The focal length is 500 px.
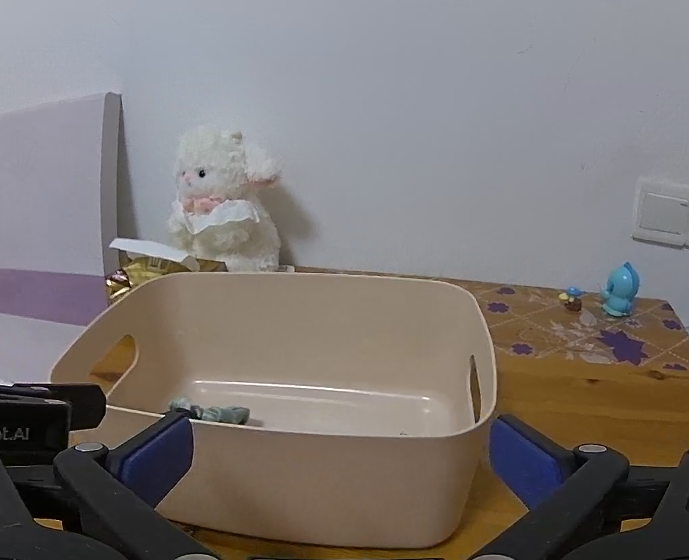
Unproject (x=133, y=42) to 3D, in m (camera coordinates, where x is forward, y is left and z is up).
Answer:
(0.692, 0.333, 0.379)

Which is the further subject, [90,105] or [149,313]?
[90,105]

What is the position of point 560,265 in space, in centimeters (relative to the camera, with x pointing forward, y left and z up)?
(67.7, -30.7, 2.2)

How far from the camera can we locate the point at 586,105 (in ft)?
1.919

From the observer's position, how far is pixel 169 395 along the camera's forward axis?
46.0cm

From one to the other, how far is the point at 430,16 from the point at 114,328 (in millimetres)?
528

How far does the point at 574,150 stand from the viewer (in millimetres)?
612

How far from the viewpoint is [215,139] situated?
63.3cm

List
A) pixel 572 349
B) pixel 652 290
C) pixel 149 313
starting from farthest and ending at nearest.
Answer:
pixel 652 290 > pixel 572 349 > pixel 149 313

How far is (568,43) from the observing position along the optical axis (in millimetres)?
558

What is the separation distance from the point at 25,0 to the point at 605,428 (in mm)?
1100

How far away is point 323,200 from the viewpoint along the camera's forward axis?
72.7 centimetres

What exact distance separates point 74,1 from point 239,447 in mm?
817

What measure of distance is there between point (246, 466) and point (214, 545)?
0.098m

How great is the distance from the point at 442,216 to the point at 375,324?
11.82 inches

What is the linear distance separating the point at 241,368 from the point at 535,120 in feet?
1.566

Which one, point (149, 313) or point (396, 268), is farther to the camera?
point (396, 268)

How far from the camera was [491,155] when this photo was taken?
644 millimetres

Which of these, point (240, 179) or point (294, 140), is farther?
point (294, 140)

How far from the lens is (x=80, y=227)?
0.740 meters

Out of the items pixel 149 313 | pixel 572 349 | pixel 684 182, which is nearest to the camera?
pixel 149 313

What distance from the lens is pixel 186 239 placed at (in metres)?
0.652

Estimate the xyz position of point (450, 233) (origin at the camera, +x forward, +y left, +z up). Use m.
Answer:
(0.700, -0.149, 0.066)
